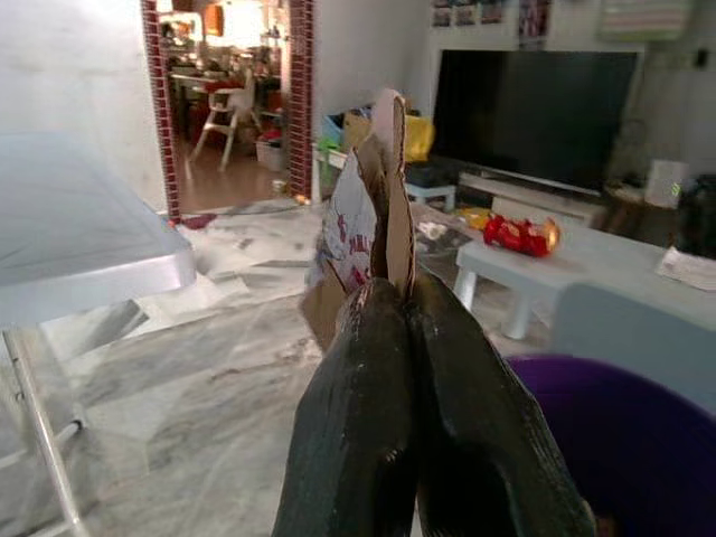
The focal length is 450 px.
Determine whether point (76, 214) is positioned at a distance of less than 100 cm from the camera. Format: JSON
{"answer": true}
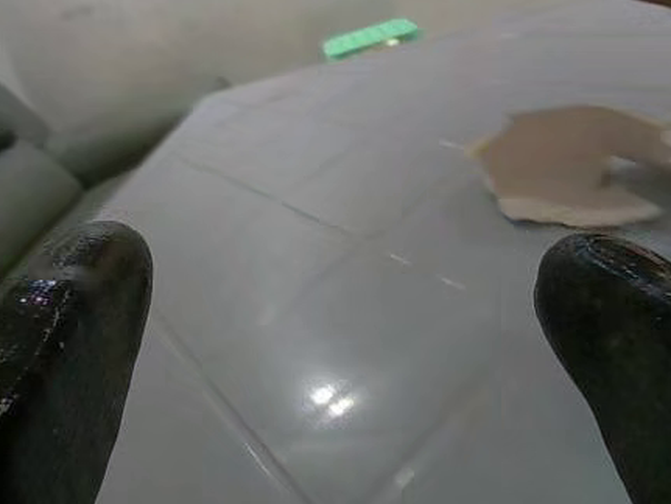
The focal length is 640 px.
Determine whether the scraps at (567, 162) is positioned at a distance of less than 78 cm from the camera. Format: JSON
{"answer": true}
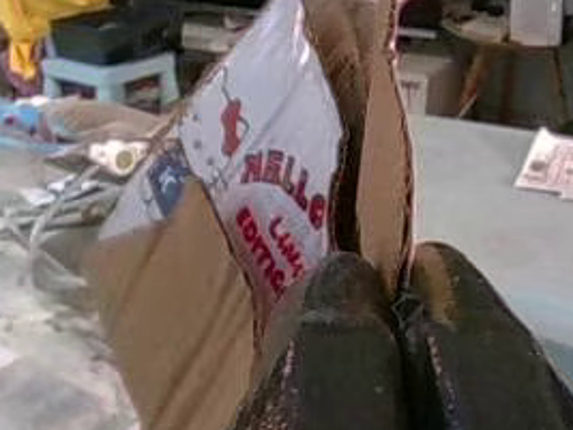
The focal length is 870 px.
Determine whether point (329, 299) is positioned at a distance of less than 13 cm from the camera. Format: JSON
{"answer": true}
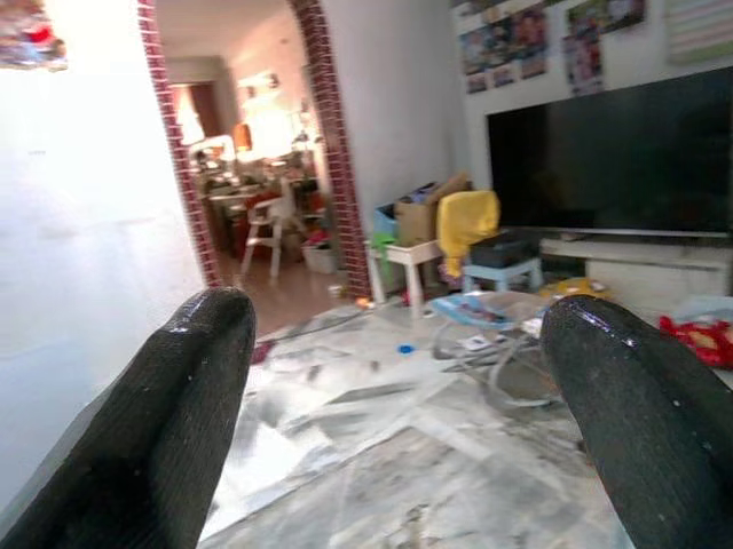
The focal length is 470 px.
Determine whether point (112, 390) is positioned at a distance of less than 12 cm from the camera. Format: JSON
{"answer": true}
